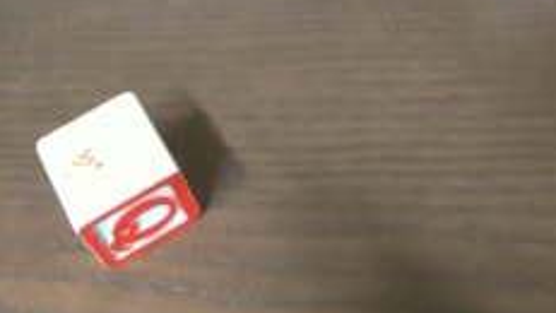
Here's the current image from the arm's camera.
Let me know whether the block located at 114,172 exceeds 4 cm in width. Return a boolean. false
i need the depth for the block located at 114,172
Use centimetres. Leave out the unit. 21
